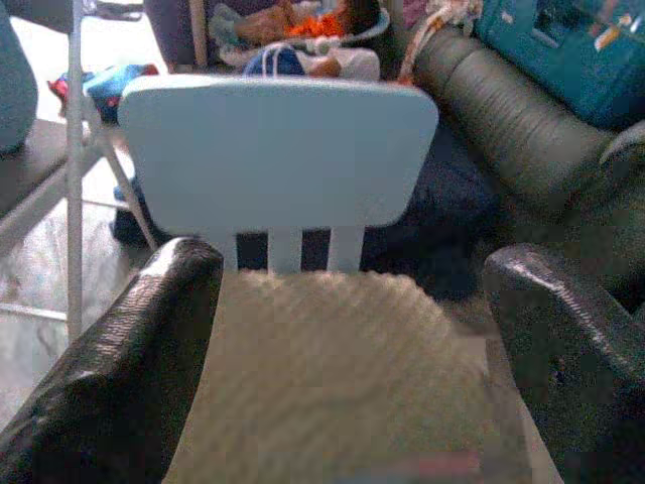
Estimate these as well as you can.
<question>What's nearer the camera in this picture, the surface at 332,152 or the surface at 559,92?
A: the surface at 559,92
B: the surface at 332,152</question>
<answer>B</answer>
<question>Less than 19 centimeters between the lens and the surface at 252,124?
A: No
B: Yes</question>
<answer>A</answer>
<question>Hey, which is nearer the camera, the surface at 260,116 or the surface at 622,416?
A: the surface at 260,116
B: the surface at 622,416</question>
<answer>B</answer>
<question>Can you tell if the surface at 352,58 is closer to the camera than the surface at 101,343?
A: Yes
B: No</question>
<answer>B</answer>
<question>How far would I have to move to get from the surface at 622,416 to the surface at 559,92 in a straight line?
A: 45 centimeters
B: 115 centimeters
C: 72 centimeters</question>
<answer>B</answer>
